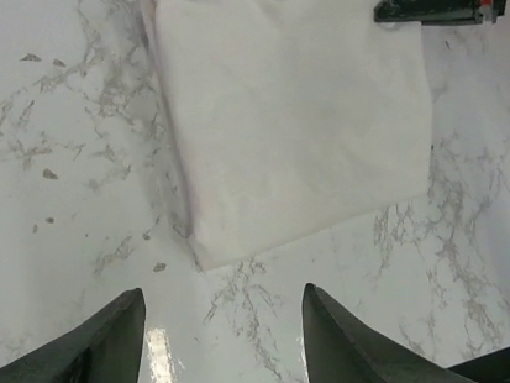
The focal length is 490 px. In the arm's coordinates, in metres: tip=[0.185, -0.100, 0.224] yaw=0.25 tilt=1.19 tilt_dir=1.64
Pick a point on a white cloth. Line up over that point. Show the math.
White cloth: at (298, 101)
Spot straight below the gripper: (97, 343)
Gap right in the picture ≈ 0.140 m
Gap up in the picture ≈ 0.196 m
Picture right, in the arm's axes = (cos(yaw), sin(yaw)) = (cos(0.25), sin(0.25)) = (0.969, 0.247)
Picture up, in the arm's axes = (-sin(yaw), cos(yaw)) = (-0.247, 0.969)
Move = gap right · picture right + gap up · picture up = 0.140 · (0.969, 0.247) + 0.196 · (-0.247, 0.969) = (0.087, 0.225) m
Target = tip + move = (0.185, -0.100) + (0.087, 0.225) = (0.272, 0.125) m
Distance to move = √(0.087² + 0.225²) = 0.241 m
Already lined up (within 0.02 m)? 0.241 ≥ 0.02, so no
